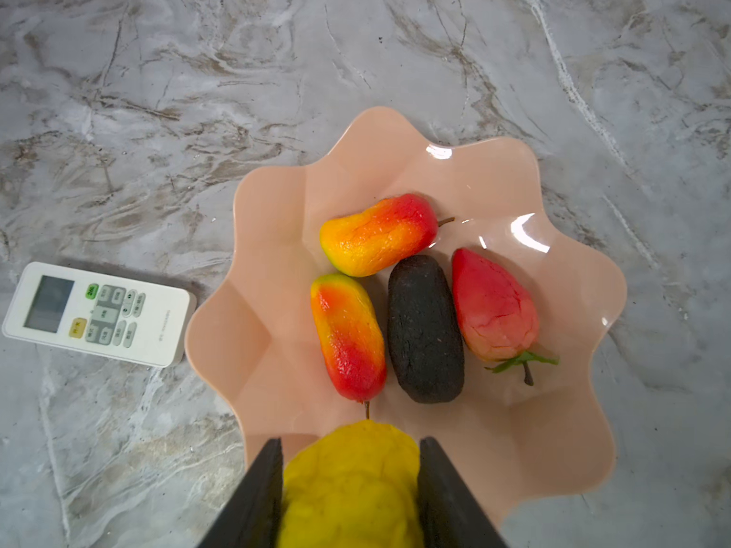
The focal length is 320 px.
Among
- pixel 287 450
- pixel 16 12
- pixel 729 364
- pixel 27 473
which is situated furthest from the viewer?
pixel 16 12

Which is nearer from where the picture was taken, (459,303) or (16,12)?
(459,303)

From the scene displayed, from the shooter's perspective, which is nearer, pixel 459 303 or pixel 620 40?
pixel 459 303

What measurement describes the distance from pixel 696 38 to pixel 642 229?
0.663 ft

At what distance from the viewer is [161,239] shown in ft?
0.847

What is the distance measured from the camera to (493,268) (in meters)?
0.206

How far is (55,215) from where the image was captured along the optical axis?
0.847 ft

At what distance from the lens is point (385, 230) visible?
21.0cm

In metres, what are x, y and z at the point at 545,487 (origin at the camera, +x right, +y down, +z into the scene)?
(0.099, 0.111, 0.182)

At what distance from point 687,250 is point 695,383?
0.323 feet

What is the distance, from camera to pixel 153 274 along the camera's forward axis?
252 millimetres

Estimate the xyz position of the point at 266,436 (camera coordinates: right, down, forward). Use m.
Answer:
(-0.059, 0.090, 0.188)

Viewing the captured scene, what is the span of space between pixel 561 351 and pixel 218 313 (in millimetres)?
215

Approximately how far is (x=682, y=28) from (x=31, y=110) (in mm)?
619

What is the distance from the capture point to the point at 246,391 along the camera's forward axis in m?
0.192

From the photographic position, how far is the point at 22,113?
0.277m

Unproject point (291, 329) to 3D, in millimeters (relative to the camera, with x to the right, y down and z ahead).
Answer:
(-53, 37, 226)

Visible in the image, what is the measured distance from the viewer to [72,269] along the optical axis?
23.3 centimetres

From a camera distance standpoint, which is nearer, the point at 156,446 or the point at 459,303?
the point at 459,303

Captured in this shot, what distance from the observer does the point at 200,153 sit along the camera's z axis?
276mm

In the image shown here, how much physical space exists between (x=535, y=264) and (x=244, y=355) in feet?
0.656

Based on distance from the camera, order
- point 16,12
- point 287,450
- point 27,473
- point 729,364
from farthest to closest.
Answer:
point 16,12 → point 729,364 → point 27,473 → point 287,450

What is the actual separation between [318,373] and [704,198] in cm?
35.0
